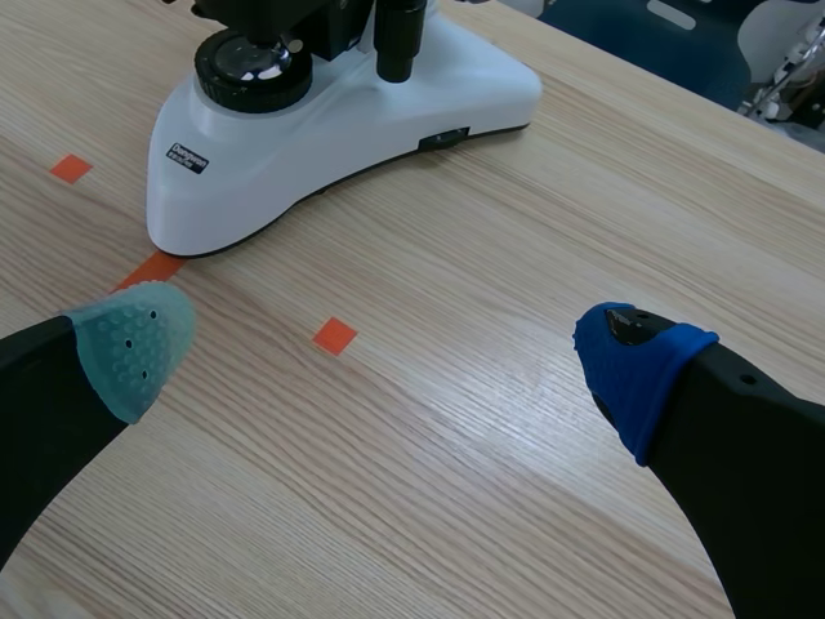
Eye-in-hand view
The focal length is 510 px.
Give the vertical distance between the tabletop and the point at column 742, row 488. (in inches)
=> 8.3
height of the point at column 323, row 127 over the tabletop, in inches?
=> 2.4
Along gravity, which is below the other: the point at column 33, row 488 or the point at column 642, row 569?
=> point at column 642, row 569
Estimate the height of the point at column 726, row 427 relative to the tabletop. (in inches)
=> 8.3
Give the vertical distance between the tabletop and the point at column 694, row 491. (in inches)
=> 7.8
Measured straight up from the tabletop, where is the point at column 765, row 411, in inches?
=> 8.6
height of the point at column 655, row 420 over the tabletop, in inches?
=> 7.7
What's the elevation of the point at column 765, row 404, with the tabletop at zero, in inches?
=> 8.6
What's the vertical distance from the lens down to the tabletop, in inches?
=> 11.0
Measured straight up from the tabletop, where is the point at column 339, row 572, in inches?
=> 0.0
